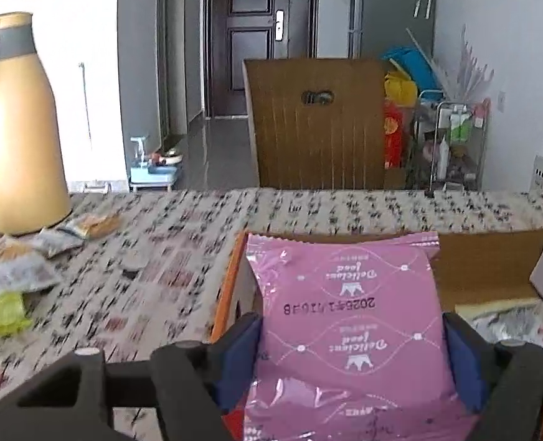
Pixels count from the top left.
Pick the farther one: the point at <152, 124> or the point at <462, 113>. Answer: the point at <152, 124>
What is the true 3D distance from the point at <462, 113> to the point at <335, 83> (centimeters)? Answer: 93 centimetres
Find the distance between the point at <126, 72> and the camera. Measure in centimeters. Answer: 276 centimetres
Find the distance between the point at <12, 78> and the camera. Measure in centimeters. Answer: 55 centimetres
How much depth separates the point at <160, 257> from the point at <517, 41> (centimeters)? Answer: 105 centimetres
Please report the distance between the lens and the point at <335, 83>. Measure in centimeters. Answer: 123 centimetres
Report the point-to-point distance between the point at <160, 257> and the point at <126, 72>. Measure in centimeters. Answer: 254 centimetres
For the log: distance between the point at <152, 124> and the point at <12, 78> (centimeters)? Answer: 288 centimetres
